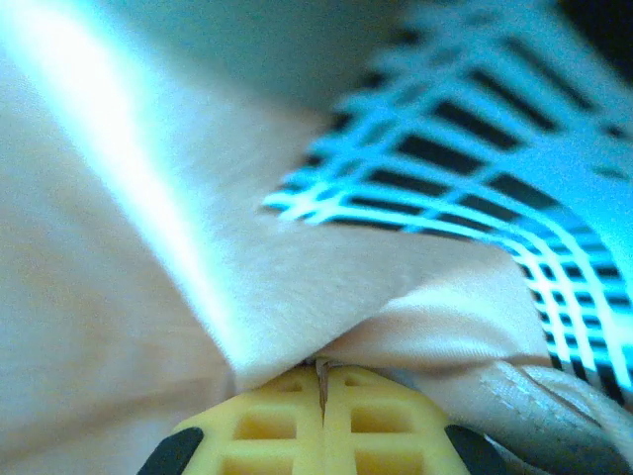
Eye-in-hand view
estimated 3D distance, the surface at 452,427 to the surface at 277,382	3.5 centimetres
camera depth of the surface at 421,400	7.2 centimetres
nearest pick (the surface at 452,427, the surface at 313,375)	the surface at 452,427
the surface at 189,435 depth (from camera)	6.2 centimetres
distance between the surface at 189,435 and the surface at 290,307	3.0 centimetres
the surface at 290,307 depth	5.3 centimetres
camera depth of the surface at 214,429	6.4 centimetres
